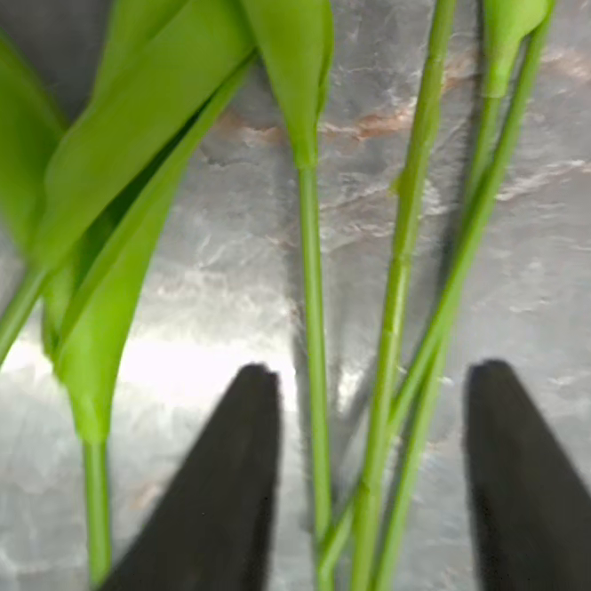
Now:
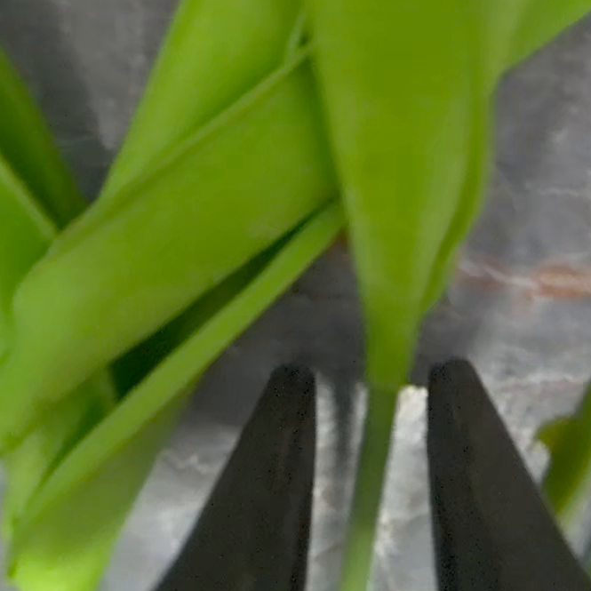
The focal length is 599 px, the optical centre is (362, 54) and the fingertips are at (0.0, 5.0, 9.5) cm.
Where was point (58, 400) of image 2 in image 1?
[81, 233]
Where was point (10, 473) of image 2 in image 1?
[48, 300]
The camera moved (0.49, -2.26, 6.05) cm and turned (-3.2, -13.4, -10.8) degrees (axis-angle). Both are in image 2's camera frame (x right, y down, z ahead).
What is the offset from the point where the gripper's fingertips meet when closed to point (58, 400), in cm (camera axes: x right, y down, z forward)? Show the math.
Match in image 1: (81, 233)
Lens distortion: small
With the camera's turn undone = (81, 233) rotated by (3.2, 13.4, 10.8) degrees = (217, 147)
Disparity in y = 147 - 400 = -253 px
Pixels from centre = 147 - 54 = 93 px
Depth = (focal length * move down - pixels from centre * move ahead) / disparity = (599 * (-2.26) - 93 * 6.05) / (-253) = (-1353.74 - 562.65) / (-253) = -1916.39 / (-253) = 7.6 cm
Right of the camera ~ -3.8 cm
Down from the camera ~ 4.1 cm
Offset = (right, down, depth) - fingertips = (-3.8, 4.1, 7.6) - (0.0, 5.0, 9.5) = (-3.8, -0.9, -1.9) cm
Between the fingers? maybe
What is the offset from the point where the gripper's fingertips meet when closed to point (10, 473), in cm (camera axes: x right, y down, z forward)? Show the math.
Match in image 1: (48, 300)
Lens distortion: small
With the camera's turn undone = (48, 300) rotated by (3.2, 13.4, 10.8) degrees = (181, 198)
Disparity in y = 198 - 473 = -275 px
Pixels from centre = 198 - 54 = 144 px
Depth = (focal length * move down - pixels from centre * move ahead) / disparity = (599 * (-2.26) - 144 * 6.05) / (-275) = (-1353.74 - 871.2) / (-275) = -2224.94 / (-275) = 8.1 cm
Right of the camera ~ -4.8 cm
Down from the camera ~ 5.3 cm
Offset = (right, down, depth) - fingertips = (-4.8, 5.3, 8.1) - (0.0, 5.0, 9.5) = (-4.8, 0.3, -1.4) cm
Between the fingers? maybe
